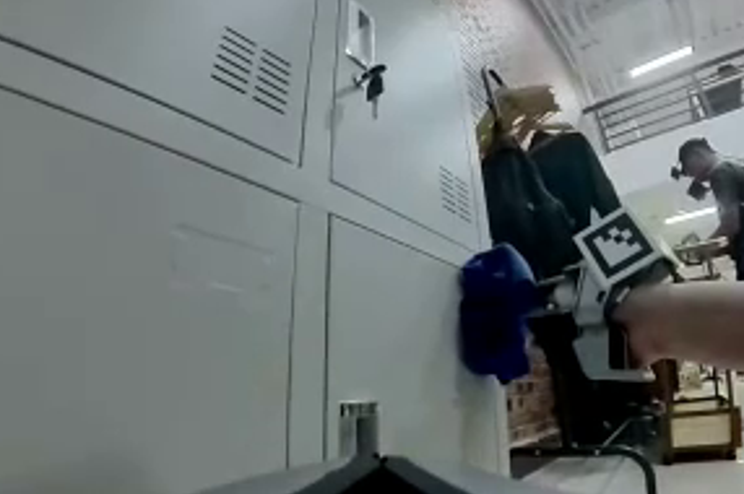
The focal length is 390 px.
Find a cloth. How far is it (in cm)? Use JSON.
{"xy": [495, 310], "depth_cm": 41.0}
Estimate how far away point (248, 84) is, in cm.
27.6
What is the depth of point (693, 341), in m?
0.288
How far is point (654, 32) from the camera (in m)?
3.561
